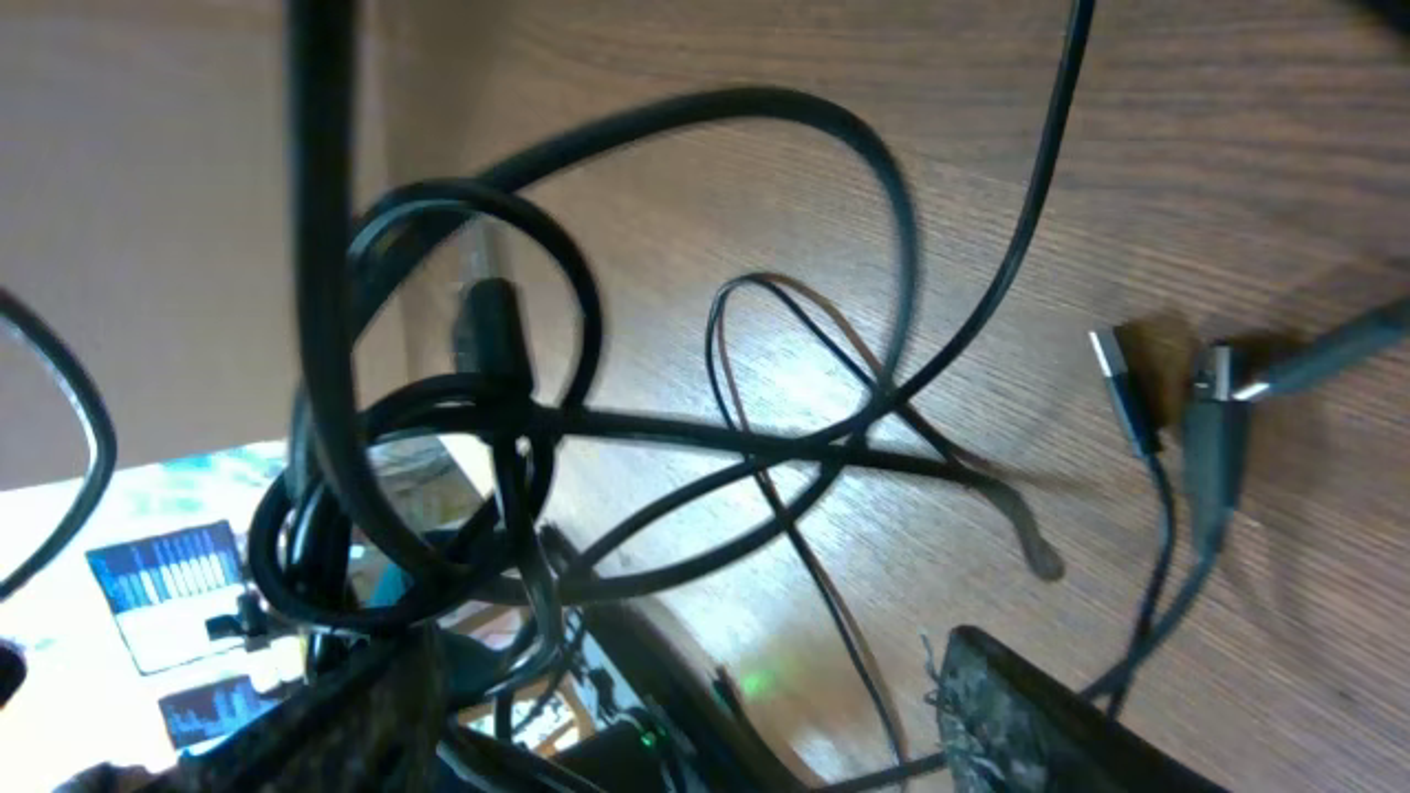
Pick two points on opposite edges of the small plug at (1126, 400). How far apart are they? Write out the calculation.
Real size ≈ 3.5 cm
Opposite edges: (1097, 331), (1149, 455)
Apparent size = √((1149 - 1097)² + (455 - 331)²) = 134 px
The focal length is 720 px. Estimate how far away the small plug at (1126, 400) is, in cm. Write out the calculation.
Depth = focal length × real size / apparent size = 720 × 3.5 / 134 = 18.8 cm
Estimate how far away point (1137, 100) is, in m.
0.174
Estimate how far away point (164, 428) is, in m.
0.677
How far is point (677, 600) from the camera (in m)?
0.412
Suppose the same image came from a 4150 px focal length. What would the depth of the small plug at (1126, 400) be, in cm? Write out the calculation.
Depth = focal length × real size / apparent size = 4150 × 3.5 / 134 = 108.4 cm
